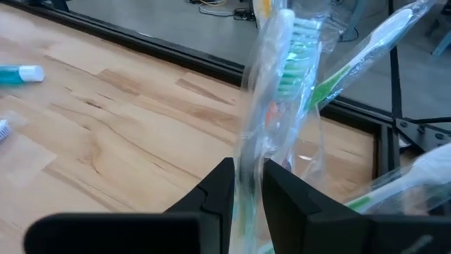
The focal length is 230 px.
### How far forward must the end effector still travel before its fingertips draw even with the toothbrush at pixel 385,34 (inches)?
3.8in forward.

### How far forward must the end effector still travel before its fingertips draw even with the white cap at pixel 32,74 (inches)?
9.3in forward.

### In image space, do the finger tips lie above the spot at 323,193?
Yes.

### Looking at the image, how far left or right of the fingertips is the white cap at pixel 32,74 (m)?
0.290m left or so.

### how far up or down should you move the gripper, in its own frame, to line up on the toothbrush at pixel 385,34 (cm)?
Shift 6.2cm up.

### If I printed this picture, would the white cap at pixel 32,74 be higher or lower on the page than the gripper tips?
In the picture, the white cap at pixel 32,74 appears higher than the gripper tips.

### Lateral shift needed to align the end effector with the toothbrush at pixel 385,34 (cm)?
Looks like 11.4cm right.

